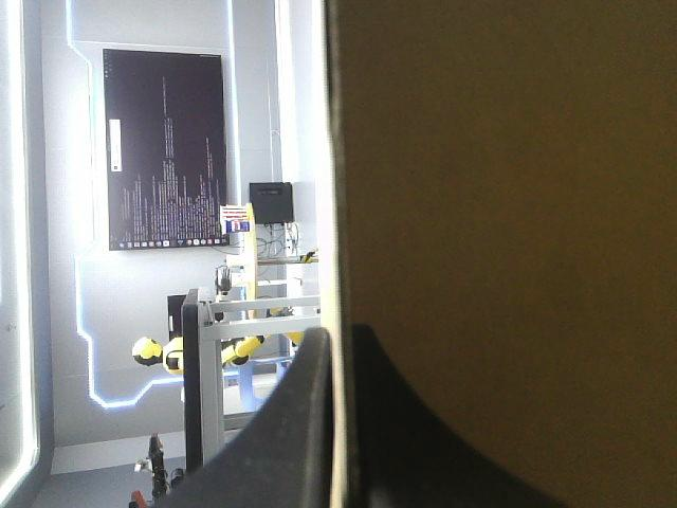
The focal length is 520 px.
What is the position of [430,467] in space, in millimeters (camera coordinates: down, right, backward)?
(30, 12, -66)

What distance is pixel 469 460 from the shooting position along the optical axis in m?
0.067

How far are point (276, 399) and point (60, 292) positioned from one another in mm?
5145

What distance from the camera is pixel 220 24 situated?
15.587 ft

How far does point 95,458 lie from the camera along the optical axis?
4.564m

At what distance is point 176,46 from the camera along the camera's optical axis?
4.689m

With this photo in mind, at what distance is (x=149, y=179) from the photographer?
4718 mm

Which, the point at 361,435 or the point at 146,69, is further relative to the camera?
the point at 146,69

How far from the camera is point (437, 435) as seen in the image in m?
0.074

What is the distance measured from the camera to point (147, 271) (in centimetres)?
472.9

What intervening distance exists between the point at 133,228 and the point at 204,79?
4.867 feet

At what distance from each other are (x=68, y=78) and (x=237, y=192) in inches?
67.88

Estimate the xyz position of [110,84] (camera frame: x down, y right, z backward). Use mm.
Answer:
(-1265, -1968, -4644)

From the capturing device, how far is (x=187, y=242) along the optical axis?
15.700 ft

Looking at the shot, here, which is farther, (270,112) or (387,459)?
(270,112)

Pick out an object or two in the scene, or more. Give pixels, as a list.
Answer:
- board (508,212)

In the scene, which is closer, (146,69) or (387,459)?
(387,459)

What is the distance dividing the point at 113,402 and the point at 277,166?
8.438 ft
